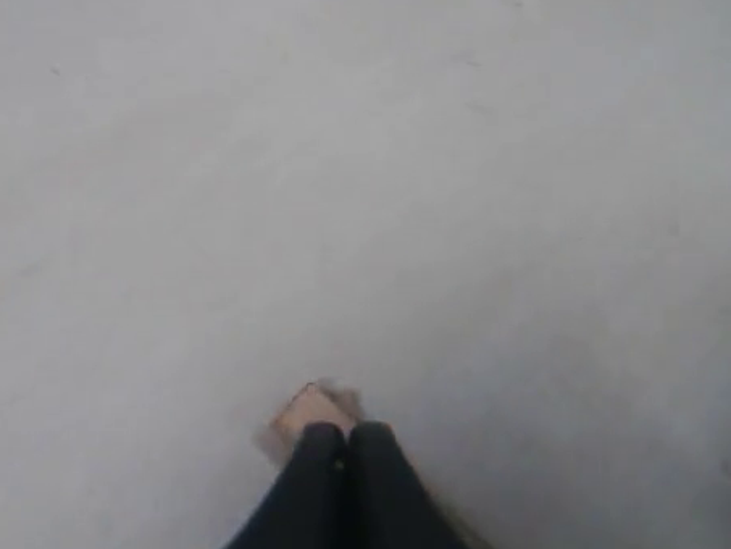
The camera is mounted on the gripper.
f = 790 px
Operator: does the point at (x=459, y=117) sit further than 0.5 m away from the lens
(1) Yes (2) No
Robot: (2) No
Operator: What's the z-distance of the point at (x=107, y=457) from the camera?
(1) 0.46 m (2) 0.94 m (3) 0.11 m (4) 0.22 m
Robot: (4) 0.22 m
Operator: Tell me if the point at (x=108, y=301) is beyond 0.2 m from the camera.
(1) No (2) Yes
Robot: (2) Yes
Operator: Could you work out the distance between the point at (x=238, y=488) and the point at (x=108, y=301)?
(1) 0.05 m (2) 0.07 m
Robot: (2) 0.07 m
